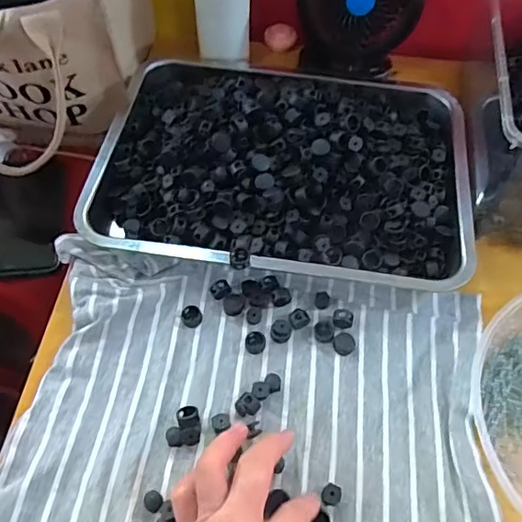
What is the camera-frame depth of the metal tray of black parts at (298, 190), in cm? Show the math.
Edges: (96, 155), (473, 205)
Actual size across the view ≈ 36.2 cm
Size in the image = √((473 − 96)² + (205 − 155)²) = 380 px
Focal length ≈ 520 px
Depth = focal length × actual size ÷ size in the image = 520 × 36.2 ÷ 380 = 49.5 cm
